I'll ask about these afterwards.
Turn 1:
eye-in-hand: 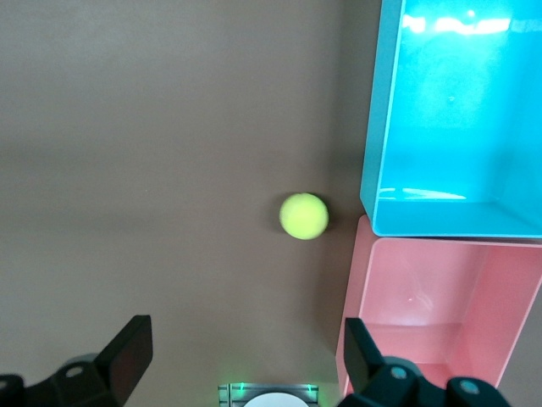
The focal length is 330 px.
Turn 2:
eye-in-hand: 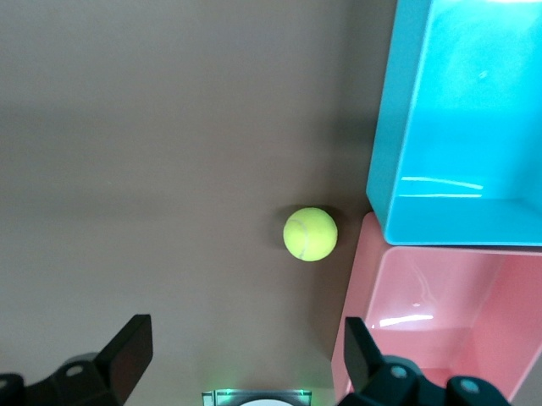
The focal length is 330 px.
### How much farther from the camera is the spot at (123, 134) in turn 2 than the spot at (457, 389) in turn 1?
278 millimetres.

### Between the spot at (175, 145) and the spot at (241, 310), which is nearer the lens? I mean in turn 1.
The spot at (175, 145).

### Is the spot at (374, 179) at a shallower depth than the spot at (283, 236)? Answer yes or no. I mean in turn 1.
Yes.

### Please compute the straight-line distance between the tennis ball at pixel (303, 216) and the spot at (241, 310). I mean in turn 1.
~222 millimetres.

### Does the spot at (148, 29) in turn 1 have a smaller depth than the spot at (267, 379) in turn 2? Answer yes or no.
Yes.

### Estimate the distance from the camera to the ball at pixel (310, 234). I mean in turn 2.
~382 millimetres.

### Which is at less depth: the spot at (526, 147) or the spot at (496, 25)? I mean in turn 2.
The spot at (496, 25).

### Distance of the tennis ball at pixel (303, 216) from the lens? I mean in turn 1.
~456 millimetres.

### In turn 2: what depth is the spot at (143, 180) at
~398 millimetres.

